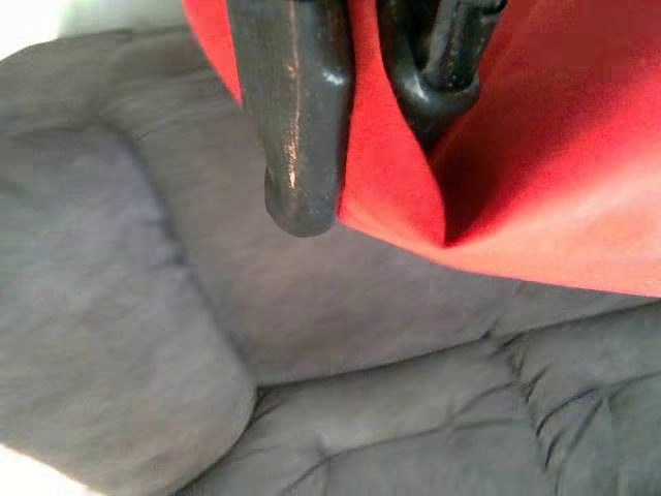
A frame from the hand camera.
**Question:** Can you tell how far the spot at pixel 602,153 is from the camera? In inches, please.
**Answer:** 2.4 in

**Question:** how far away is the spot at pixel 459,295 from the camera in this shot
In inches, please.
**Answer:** 24.2 in

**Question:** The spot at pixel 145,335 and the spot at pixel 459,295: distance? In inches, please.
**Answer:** 16.9 in

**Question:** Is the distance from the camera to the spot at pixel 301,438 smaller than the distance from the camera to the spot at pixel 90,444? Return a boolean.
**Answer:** false

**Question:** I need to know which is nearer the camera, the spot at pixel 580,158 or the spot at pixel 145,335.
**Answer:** the spot at pixel 580,158

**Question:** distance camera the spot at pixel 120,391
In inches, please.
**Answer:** 16.8 in

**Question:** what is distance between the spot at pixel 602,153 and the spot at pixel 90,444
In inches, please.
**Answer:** 22.2 in

